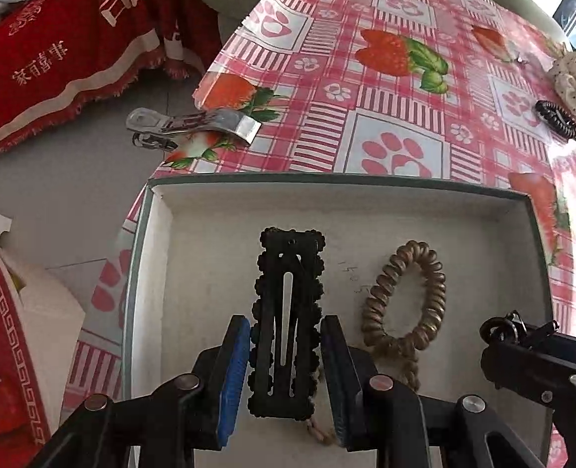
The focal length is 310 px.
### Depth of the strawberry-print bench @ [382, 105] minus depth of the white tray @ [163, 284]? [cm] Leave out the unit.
5.3

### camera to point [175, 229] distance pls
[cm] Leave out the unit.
15.6

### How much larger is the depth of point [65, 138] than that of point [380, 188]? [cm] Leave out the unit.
66.1

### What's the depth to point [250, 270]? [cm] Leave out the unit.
15.1

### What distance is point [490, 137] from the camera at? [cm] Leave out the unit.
19.4

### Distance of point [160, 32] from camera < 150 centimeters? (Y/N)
Y.

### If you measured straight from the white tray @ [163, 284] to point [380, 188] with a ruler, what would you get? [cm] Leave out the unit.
11.7

